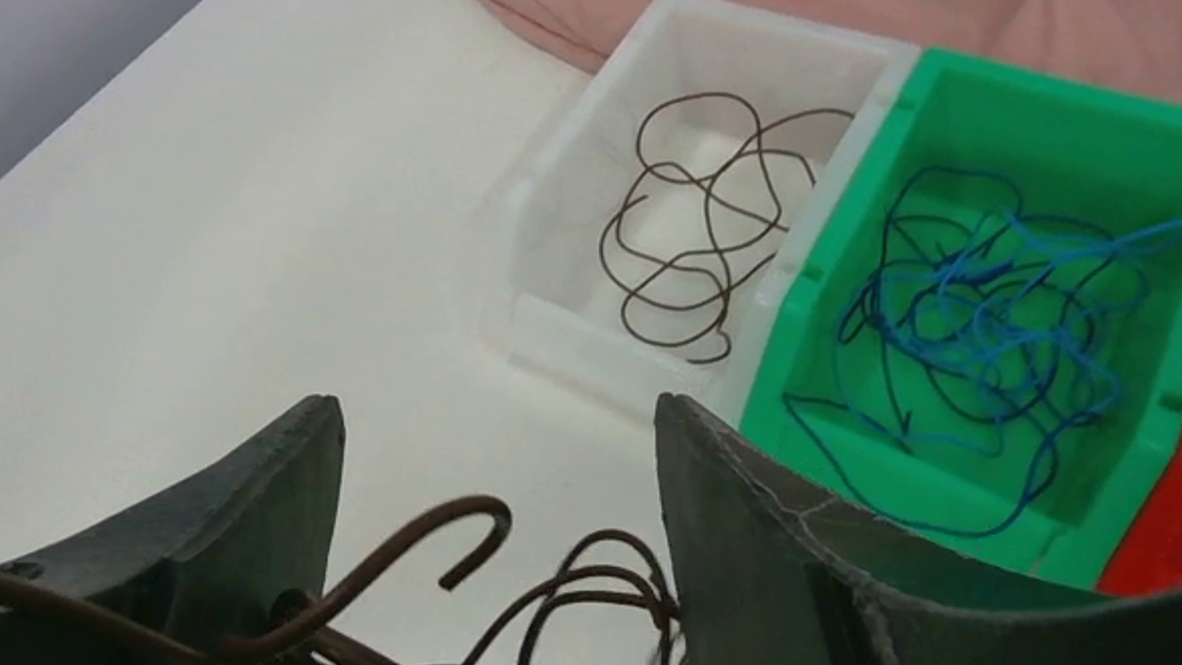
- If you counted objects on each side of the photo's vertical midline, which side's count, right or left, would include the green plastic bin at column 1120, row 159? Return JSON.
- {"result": "right"}
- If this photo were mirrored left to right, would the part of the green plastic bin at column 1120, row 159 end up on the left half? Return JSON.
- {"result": "yes"}
